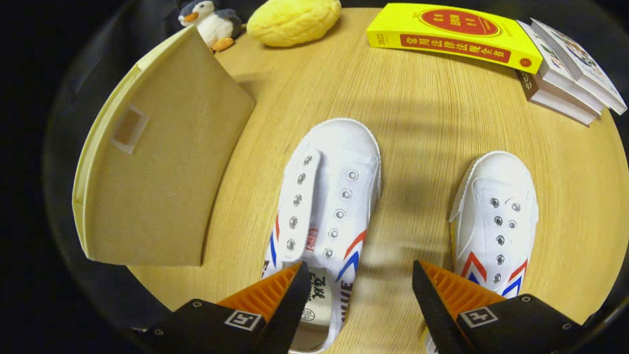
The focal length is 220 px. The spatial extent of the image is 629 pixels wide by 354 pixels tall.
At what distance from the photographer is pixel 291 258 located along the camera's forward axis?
0.153m

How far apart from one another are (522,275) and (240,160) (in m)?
0.336

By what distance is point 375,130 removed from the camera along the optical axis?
0.233 metres

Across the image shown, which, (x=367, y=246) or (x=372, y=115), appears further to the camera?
(x=372, y=115)

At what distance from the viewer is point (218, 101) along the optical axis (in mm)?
223

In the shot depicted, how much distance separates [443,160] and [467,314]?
181mm

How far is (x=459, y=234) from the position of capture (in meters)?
0.139

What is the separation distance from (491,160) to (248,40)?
23.01 inches

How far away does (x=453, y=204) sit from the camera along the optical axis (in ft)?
0.553

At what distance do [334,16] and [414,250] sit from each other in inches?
15.86

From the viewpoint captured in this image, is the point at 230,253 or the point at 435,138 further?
the point at 230,253

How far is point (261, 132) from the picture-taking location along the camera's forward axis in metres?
0.283

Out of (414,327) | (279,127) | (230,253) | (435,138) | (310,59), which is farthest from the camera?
(310,59)

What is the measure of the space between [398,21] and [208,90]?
0.301m

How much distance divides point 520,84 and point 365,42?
0.269 meters

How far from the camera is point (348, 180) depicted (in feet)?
0.580

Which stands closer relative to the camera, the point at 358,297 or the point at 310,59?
the point at 358,297

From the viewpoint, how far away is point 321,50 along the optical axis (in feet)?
1.045

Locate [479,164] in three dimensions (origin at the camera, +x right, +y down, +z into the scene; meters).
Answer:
(0.142, -0.013, 0.150)

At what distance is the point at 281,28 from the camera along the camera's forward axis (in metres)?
0.272

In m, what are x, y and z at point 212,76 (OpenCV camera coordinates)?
(-0.120, -0.125, 0.199)

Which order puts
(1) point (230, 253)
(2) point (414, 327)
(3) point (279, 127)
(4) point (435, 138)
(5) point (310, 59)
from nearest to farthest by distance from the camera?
1. (2) point (414, 327)
2. (4) point (435, 138)
3. (1) point (230, 253)
4. (3) point (279, 127)
5. (5) point (310, 59)

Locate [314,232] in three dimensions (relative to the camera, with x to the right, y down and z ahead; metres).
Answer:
(-0.001, 0.050, 0.168)
